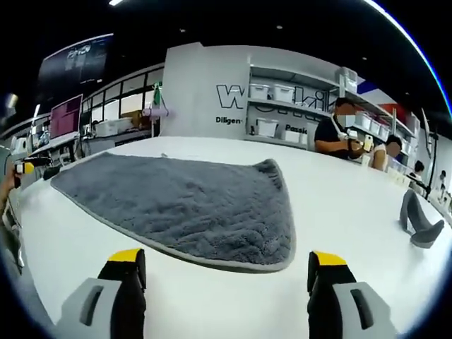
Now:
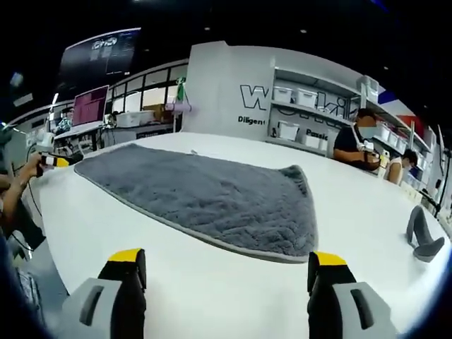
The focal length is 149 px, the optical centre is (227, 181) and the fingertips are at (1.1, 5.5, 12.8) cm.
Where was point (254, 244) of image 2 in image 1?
[212, 252]
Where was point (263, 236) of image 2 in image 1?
[223, 242]
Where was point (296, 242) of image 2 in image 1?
[265, 247]
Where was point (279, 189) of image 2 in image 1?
[251, 186]
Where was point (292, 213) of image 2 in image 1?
[262, 212]
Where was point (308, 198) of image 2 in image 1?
[282, 194]
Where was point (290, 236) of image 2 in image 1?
[257, 241]
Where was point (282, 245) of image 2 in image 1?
[247, 252]
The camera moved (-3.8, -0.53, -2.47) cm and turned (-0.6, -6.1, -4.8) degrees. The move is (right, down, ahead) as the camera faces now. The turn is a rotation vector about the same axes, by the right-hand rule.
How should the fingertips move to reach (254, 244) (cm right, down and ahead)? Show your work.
Same point in image 1: (212, 252)
Lens distortion: too large to triangulate
Depth: about 16.7 cm
Right of the camera: about 3.3 cm
Down from the camera: about 7.5 cm
From the fingertips = (right, down, depth) - fingertips = (3.3, 7.5, 16.7) - (1.1, 5.5, 12.8) = (2.2, 2.0, 3.9) cm
Would closing now pinch that exact spot? no
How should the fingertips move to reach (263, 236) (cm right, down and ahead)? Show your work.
Same point in image 1: (223, 242)
Lens distortion: too large to triangulate
Depth: about 17.7 cm
Right of the camera: about 4.7 cm
Down from the camera: about 6.9 cm
From the fingertips = (right, down, depth) - fingertips = (4.7, 6.9, 17.7) - (1.1, 5.5, 12.8) = (3.6, 1.4, 4.9) cm
Would closing now pinch that exact spot? no
